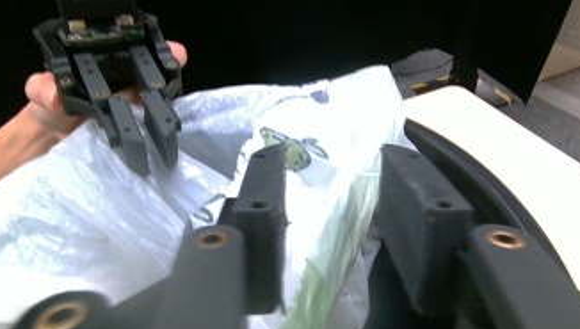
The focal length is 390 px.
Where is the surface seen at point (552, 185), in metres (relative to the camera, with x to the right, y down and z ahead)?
(0.343, 0.028, 0.494)

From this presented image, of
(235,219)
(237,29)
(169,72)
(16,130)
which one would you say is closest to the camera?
(235,219)

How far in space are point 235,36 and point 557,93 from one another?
148.8cm

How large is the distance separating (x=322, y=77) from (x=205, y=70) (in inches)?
19.94

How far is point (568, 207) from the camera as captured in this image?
466mm

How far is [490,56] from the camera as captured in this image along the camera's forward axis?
1.558 meters

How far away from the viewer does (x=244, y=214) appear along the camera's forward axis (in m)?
0.075

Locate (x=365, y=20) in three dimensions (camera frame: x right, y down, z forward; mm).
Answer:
(308, -585, 1540)

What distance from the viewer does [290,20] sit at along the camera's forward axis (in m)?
1.420

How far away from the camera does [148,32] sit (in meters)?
0.237

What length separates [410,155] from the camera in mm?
102

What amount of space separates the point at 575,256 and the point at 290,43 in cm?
125.0

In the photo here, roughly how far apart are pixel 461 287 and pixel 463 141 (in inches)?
22.23

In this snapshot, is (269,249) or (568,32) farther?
(568,32)

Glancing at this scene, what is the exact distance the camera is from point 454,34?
1.744 m

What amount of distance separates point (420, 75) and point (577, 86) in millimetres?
716

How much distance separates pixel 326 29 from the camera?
1.501m

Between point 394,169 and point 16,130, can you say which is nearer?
point 394,169

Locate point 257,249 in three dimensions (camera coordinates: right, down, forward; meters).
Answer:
(-0.006, 0.017, 0.076)

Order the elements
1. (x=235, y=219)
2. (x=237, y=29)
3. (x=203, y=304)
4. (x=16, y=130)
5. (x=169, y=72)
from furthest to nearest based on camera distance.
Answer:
(x=237, y=29) → (x=16, y=130) → (x=169, y=72) → (x=235, y=219) → (x=203, y=304)

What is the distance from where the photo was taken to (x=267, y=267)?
7.7 cm
